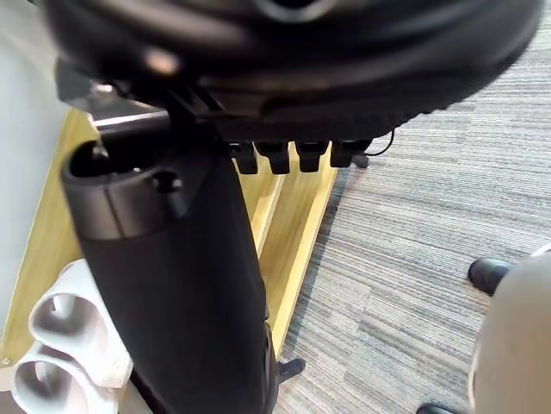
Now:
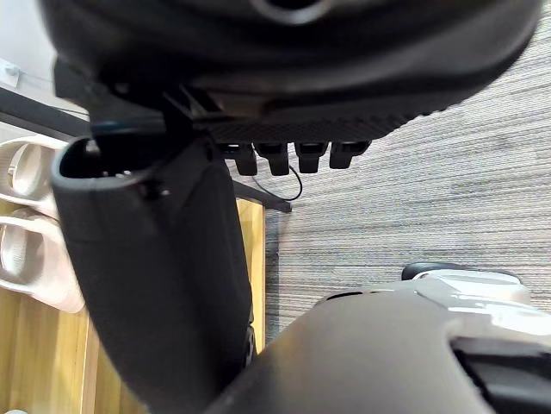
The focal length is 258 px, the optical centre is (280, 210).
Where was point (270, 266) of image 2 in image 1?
[326, 218]
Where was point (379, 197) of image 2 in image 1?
[475, 178]
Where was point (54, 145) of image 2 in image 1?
hidden
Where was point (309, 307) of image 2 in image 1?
[354, 267]
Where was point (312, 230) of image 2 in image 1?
[383, 193]
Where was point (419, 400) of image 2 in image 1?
out of view
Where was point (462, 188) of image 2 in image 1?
out of view
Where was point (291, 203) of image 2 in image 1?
[368, 160]
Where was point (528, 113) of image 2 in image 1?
out of view
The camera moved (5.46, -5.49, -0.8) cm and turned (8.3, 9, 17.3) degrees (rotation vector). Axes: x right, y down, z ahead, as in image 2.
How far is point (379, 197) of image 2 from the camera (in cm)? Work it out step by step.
Same point in image 1: (475, 178)
Lens distortion: small
With the camera's turn undone = (475, 178) rotated by (-8.3, -9, -17.3) degrees = (405, 172)
Parallax in x = 405 - 379 = 26 px
Pixels from centre = 405 - 280 = 125 px
Depth = (focal length * move right - pixels from centre * move ahead) / parallax = (258 * 5.46 - 125 * (-0.8)) / 26 = (1408.68 - (-100)) / 26 = 1508.68 / 26 = 58.0 cm
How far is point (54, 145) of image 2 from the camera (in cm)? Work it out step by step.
Same point in image 1: hidden, so can't triangulate
Depth: about 30.7 cm
